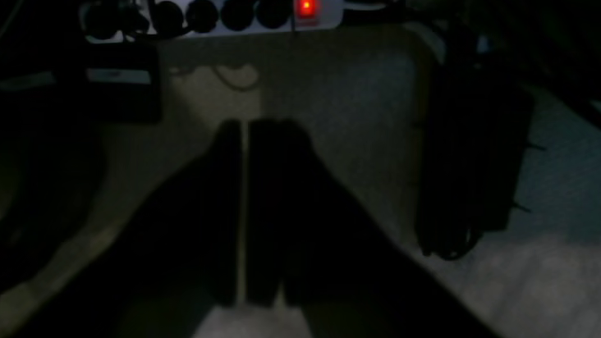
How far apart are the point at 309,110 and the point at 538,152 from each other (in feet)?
0.942

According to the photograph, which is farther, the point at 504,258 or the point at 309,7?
the point at 504,258

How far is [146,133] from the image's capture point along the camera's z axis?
22.71 inches

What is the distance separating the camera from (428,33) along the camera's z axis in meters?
0.495

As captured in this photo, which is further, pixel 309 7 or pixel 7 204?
pixel 7 204

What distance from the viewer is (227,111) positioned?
562 millimetres

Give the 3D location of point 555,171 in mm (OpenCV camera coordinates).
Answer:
(317, 3, 593)

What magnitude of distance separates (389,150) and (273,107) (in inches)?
6.15

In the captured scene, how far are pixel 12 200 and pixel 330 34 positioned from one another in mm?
519

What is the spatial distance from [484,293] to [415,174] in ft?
0.784

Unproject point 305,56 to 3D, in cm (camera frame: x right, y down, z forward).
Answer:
(0.3, -13.3, 53.0)

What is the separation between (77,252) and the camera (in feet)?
2.193

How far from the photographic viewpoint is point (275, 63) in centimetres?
53.4

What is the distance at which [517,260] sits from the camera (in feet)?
2.160

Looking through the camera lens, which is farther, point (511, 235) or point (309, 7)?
point (511, 235)

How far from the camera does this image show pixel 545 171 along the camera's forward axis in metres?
0.593

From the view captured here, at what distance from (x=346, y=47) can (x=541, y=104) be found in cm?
23.7

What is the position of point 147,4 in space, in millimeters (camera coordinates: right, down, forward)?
(-163, -175, 461)

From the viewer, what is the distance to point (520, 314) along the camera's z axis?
703mm

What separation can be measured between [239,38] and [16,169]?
380mm

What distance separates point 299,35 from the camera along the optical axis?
52.2 cm
